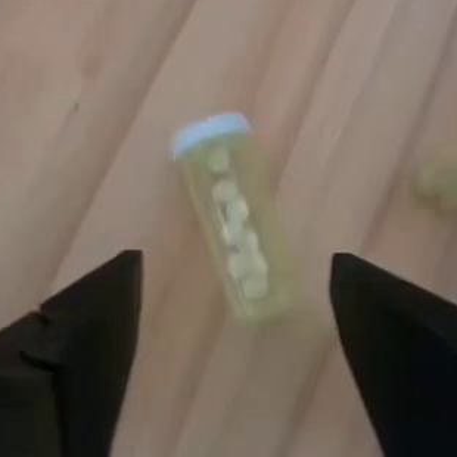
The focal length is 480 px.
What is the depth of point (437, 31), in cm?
17.7
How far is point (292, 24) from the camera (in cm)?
17.8
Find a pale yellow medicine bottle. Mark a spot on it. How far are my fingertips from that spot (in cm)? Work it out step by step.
Where the fingertips would meet: at (246, 280), depth ~ 11.0 cm
Pale yellow medicine bottle: at (238, 227), depth ~ 15.9 cm
Ahead = object depth - fingertip depth = 15.9 - 11.0 = 4.9 cm
Right of the fingertips ~ 0.2 cm
Down from the fingertips ~ -0.9 cm
Total distance = sqrt(ahead**2 + right**2 + down**2) = sqrt(4.9**2 + 0.2**2 + (-0.9)**2) = 5.0 cm
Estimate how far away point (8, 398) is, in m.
0.047
